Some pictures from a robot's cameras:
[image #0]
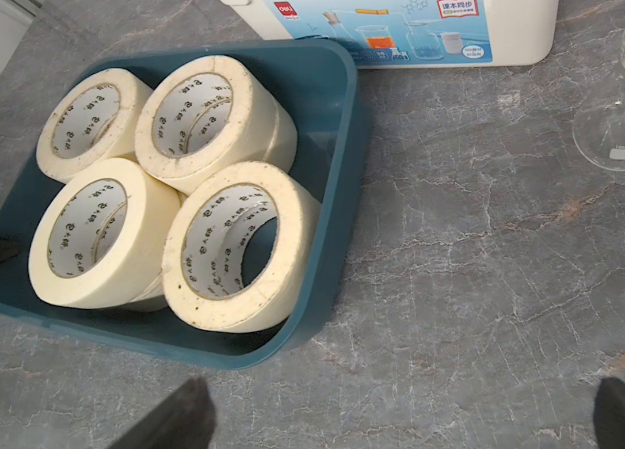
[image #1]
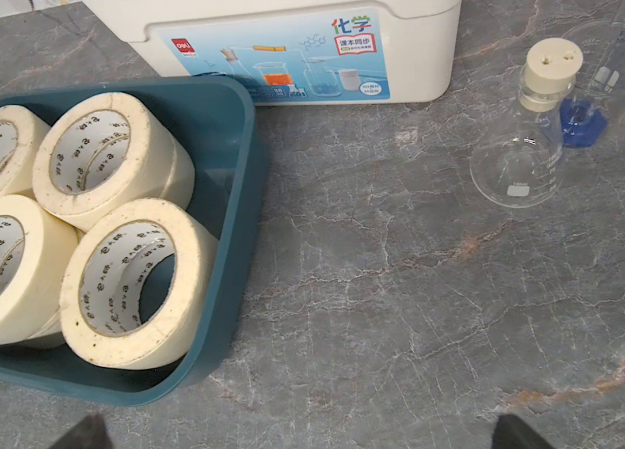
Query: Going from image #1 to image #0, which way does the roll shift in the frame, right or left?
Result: right
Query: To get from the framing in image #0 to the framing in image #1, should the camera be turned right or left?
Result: right
